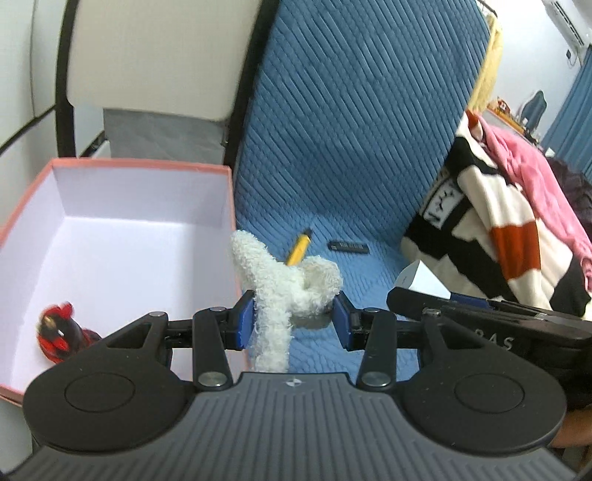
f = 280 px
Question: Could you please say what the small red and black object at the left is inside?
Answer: A white bin with a pinkish-orange rim

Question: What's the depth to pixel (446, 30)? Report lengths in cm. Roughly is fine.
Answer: 31 cm from the camera.

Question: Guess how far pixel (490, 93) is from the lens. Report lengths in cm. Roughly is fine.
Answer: It's about 132 cm away.

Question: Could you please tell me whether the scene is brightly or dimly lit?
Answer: The scene is brightly lit.

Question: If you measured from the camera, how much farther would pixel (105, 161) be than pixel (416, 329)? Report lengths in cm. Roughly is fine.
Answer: It's 24 cm farther away.

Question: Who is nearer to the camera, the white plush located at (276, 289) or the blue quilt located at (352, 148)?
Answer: The white plush is nearer.

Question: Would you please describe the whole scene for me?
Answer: A dark gripper with blue parts on its jaws is in the foreground, with a fluffy white item between the jaws. Behind it is a blue quilted surface holding a yellow object and a small dark one, with an open white bin on the left. On the right there is a second gripper, along with a pile of striped and pink fabric.

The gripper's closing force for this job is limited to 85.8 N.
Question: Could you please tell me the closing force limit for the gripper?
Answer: The gripper's closing force is limited to 85.8 N.

